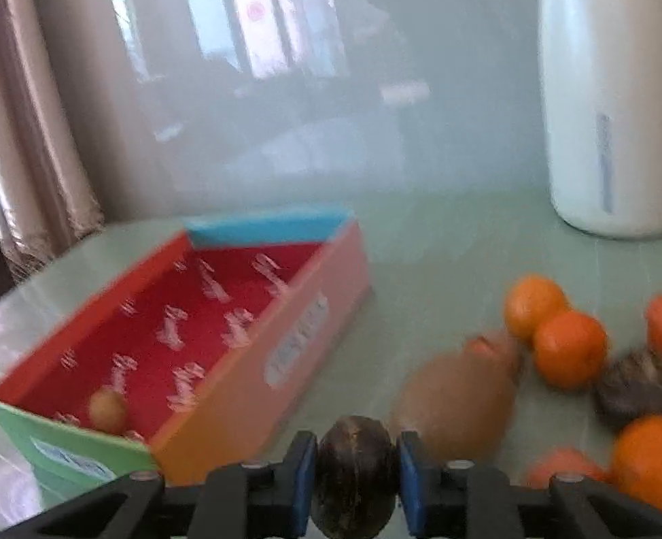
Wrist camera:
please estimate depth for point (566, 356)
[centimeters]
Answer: 21.4cm.
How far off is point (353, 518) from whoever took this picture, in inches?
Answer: 4.3in.
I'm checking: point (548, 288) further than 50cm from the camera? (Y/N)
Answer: N.
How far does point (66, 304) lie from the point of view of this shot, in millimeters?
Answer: 500mm.
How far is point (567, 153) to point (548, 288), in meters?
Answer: 0.157m.
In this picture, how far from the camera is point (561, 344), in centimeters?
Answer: 21.6cm.
